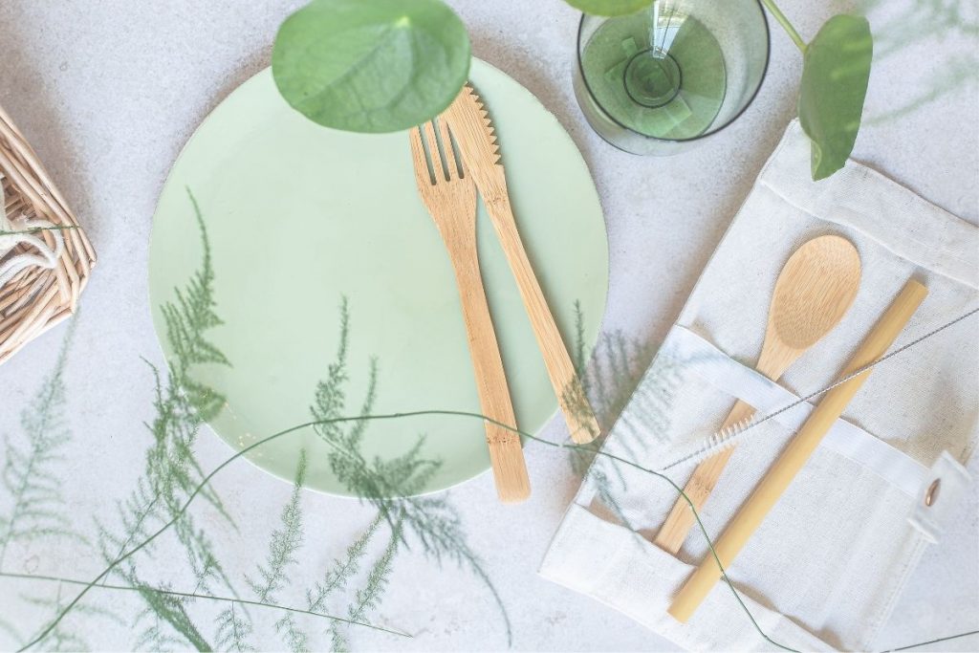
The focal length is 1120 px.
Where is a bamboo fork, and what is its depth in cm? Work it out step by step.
Pixel: (475, 308)
Edge pixels: (431, 122), (516, 501)
Size in pixels = √((516 - 431)² + (501 - 122)²) = 388 px
Real size ≈ 19.2 cm
Depth = focal length × real size / size in pixels = 1120 × 19.2 / 388 = 55.4 cm
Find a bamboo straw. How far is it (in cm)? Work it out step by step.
Pixel: (798, 453)
Edge pixels: (675, 618), (919, 283)
Size in pixels = √((919 - 675)² + (618 - 283)²) = 414 px
Real size ≈ 20.6 cm
Depth = focal length × real size / size in pixels = 1120 × 20.6 / 414 = 55.7 cm
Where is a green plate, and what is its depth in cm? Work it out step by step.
Pixel: (377, 260)
Edge pixels: (150, 256), (604, 292)
Size in pixels = √((604 - 150)² + (292 - 256)²) = 455 px
Real size ≈ 22.8 cm
Depth = focal length × real size / size in pixels = 1120 × 22.8 / 455 = 56.1 cm
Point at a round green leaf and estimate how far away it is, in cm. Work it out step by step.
Pixel: (834, 90)
Edge pixels: (822, 178), (846, 15)
Size in pixels = √((846 - 822)² + (178 - 15)²) = 165 px
Real size ≈ 7.0 cm
Depth = focal length × real size / size in pixels = 1120 × 7.0 / 165 = 47.5 cm
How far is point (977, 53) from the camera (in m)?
0.57
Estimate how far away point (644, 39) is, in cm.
56.6
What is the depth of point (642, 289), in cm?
57.8
